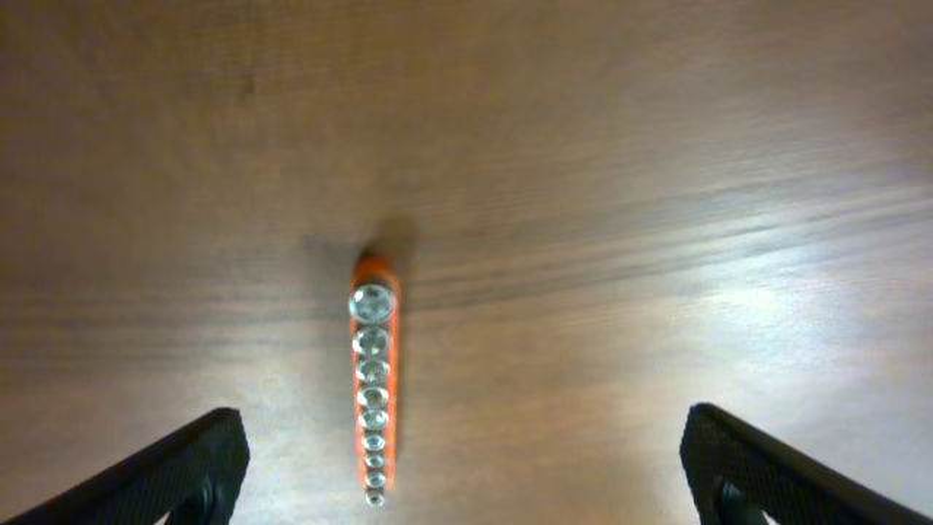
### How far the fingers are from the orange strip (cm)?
9.7 centimeters

